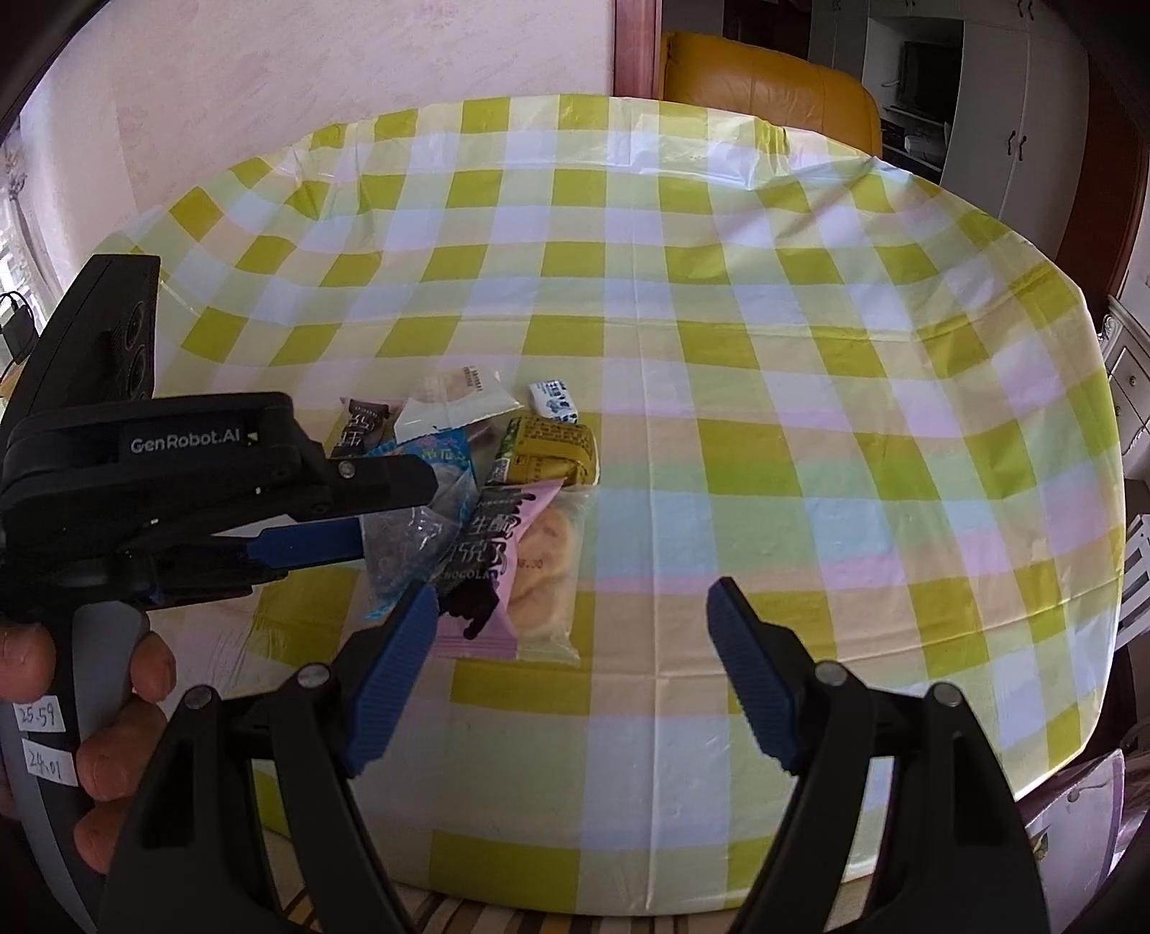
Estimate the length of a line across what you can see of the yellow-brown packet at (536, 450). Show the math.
Physical size: about 4.8 cm
Endpoints: (499, 450), (597, 451)
Apparent size = sqrt((597 - 499)^2 + (451 - 450)^2) = 98 px
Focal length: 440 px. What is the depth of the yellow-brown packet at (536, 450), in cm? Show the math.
Depth = focal length * physical size / apparent size = 440 * 4.8 / 98 = 21.6 cm
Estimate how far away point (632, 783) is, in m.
0.137
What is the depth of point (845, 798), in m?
0.041
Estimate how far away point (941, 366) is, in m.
0.268
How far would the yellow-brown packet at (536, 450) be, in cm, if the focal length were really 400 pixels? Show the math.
Depth = focal length * physical size / apparent size = 400 * 4.8 / 98 = 19.6 cm
